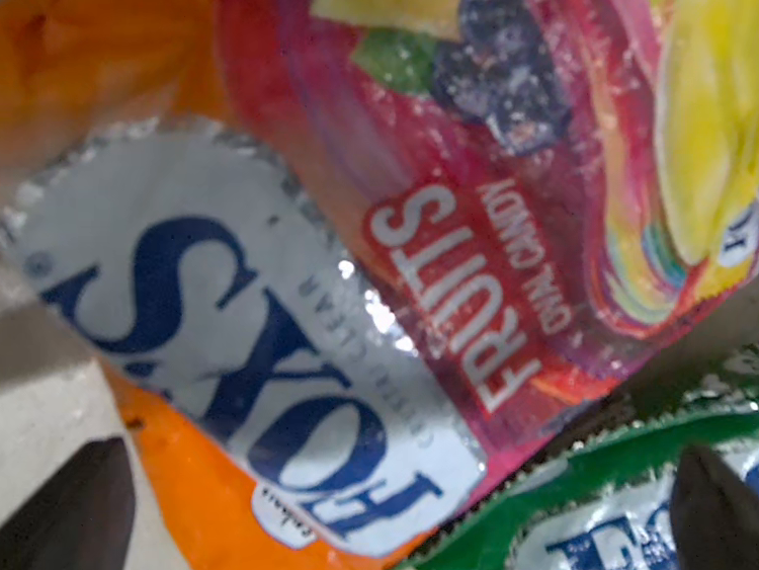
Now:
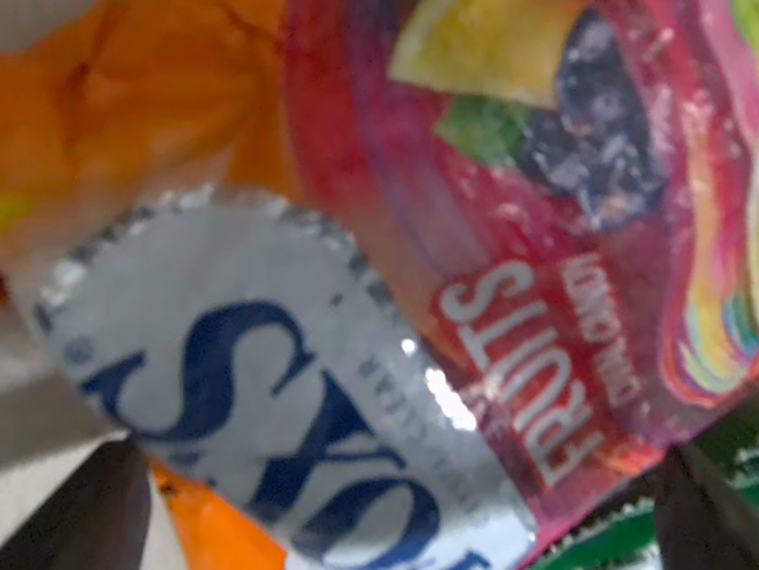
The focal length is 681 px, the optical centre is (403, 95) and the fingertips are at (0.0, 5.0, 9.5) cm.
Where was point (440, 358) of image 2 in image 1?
[375, 280]
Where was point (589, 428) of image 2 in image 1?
[525, 355]
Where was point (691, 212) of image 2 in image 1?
[599, 141]
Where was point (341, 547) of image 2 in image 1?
[294, 464]
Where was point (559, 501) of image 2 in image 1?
[501, 426]
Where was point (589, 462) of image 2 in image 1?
[527, 388]
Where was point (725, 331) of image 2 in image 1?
[646, 261]
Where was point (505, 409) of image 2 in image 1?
[441, 331]
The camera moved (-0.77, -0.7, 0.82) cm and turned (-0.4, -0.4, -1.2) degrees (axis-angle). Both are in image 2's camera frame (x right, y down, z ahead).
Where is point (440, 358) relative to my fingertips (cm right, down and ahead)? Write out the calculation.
Match in image 1: (375, 280)
Lens distortion: small
Without the rotation = (375, 280) rotated by (0.4, 0.4, 1.2) degrees = (376, 274)
Shift in y = 274 - 358 = -84 px
Pixels from centre = 274 - 95 = 179 px
Depth = (focal length * move down - pixels from centre * move ahead) / shift = (681 * (-0.7) - 179 * 0.82) / (-84) = (-476.7 - 146.78) / (-84) = -623.48 / (-84) = 7.4 cm
Right of the camera: about 0.4 cm
Down from the camera: about 2.7 cm
Offset = (right, down, depth) - fingertips = (0.4, 2.7, 7.4) - (0.0, 5.0, 9.5) = (0.4, -2.3, -2.1) cm
Is that point where the fingertips would close? no
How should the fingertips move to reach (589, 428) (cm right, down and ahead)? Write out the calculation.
Match in image 1: (525, 355)
Lens distortion: small
Without the rotation = (525, 355) rotated by (0.4, 0.4, 1.2) degrees = (524, 352)
Shift in y = 352 - 428 = -76 px
Pixels from centre = 352 - 95 = 257 px
Depth = (focal length * move down - pixels from centre * move ahead) / shift = (681 * (-0.7) - 257 * 0.82) / (-76) = (-476.7 - 210.74) / (-76) = -687.44 / (-76) = 9.0 cm
Right of the camera: about 2.5 cm
Down from the camera: about 4.2 cm
Offset = (right, down, depth) - fingertips = (2.5, 4.2, 9.0) - (0.0, 5.0, 9.5) = (2.5, -0.8, -0.5) cm
Is that point where the fingertips would close? maybe
